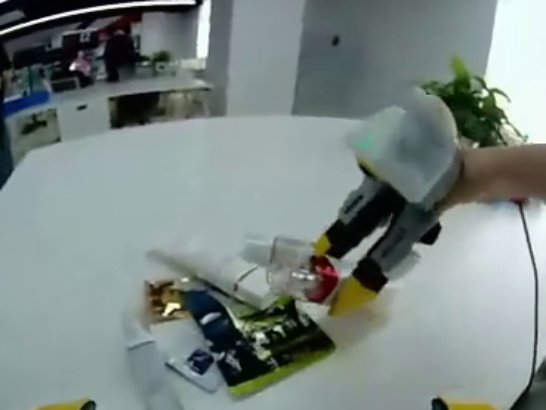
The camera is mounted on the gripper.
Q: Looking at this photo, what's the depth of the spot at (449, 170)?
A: approximately 20.5 centimeters
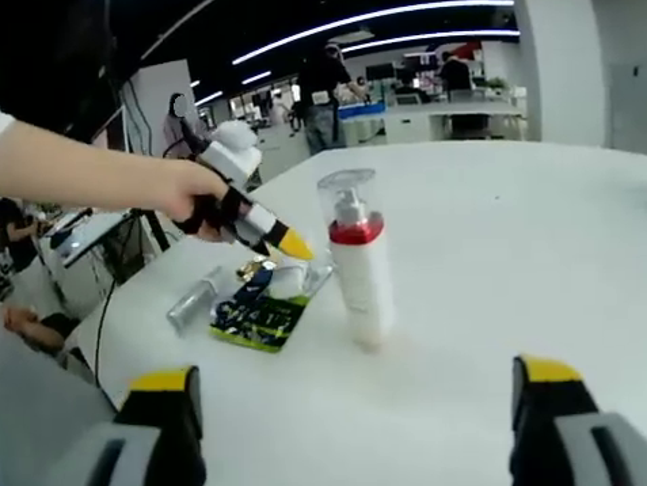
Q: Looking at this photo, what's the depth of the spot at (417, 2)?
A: approximately 310.2 centimeters
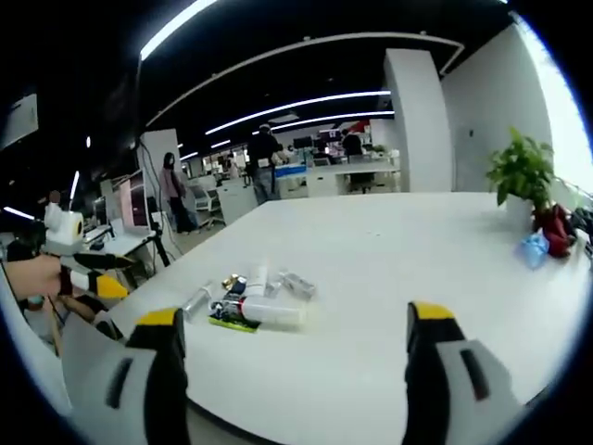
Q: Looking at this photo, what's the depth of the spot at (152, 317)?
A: approximately 7.5 centimeters
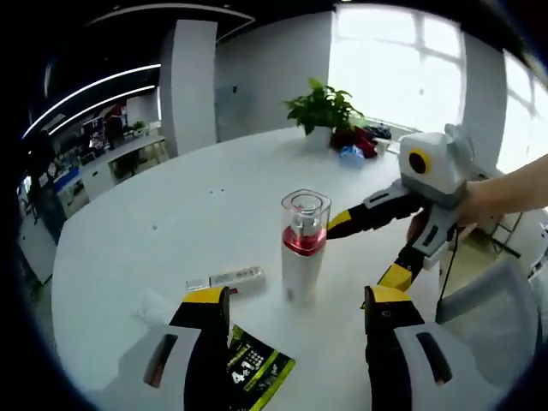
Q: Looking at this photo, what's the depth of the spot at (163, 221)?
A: approximately 37.7 centimeters
